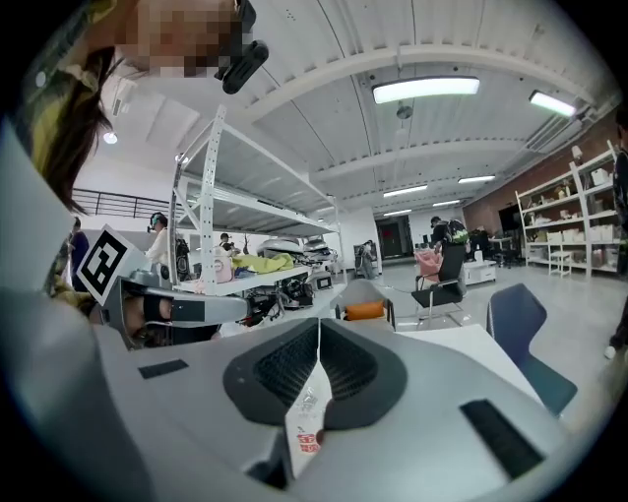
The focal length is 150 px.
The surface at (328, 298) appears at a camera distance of 1.62 m.
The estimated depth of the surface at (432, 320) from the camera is 1.62 m.
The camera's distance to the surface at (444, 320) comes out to 1.50 m.
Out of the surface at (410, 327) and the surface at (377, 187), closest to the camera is the surface at (410, 327).
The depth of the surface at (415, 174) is 3.27 m.
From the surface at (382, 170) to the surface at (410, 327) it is 3.36 m.
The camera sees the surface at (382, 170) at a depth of 3.14 m.
